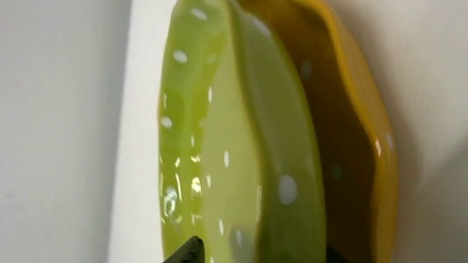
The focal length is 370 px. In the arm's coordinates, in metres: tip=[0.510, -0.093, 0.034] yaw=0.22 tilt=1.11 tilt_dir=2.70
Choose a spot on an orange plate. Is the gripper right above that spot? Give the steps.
Orange plate: at (359, 138)
Where the gripper would land: (325, 228)
Gap right in the image: about 0.034 m
Gap up in the image: about 0.045 m
Image right, in the arm's axes = (cos(yaw), sin(yaw)) = (cos(0.22), sin(0.22)) = (0.976, 0.218)
Image up, in the arm's axes = (-sin(yaw), cos(yaw)) = (-0.218, 0.976)
Move = gap right * image right + gap up * image up = 0.034 * (0.976, 0.218) + 0.045 * (-0.218, 0.976) = (0.023, 0.051) m
Target = tip + move = (0.510, -0.093) + (0.023, 0.051) = (0.533, -0.042) m
Length of the move = sqrt(0.023^2 + 0.051^2) = 0.056 m
Lined up (within 0.02 m)? 0.056 >= 0.02, so no
